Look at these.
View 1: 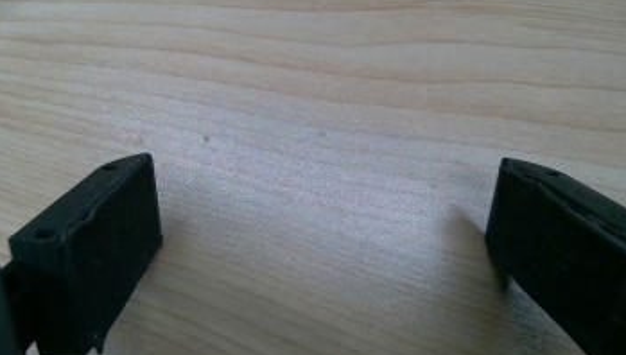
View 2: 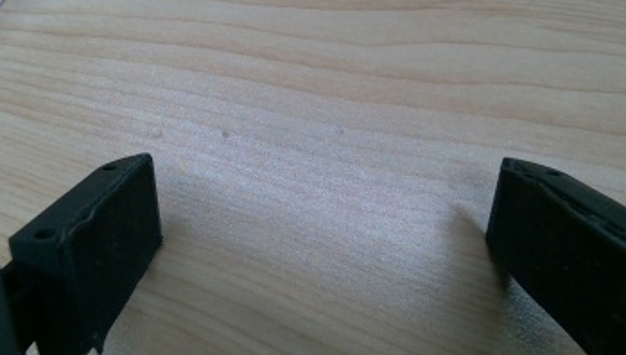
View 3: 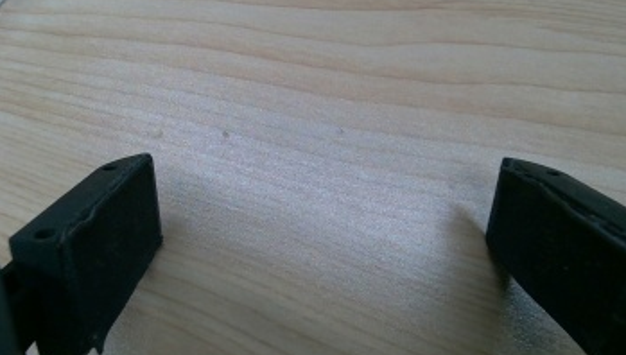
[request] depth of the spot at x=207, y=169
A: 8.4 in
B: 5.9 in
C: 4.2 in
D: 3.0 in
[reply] C
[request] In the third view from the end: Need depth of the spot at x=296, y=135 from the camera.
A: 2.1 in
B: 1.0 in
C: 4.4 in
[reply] C
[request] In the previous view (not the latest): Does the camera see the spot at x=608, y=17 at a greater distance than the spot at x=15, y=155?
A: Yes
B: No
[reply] A
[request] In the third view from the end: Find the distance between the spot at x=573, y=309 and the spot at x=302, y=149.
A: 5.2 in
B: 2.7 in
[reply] B
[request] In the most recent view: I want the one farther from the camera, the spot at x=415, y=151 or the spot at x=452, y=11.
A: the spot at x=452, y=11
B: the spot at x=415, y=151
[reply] A
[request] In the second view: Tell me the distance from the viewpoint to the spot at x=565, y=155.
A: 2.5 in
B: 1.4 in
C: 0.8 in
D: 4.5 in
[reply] D
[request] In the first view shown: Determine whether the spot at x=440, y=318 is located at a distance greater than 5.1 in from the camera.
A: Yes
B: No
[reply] B
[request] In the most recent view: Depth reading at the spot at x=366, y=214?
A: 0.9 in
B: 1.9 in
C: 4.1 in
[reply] C
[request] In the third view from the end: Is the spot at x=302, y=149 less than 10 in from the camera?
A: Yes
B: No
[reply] A
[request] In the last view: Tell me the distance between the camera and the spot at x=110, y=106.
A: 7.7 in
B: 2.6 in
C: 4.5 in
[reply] C
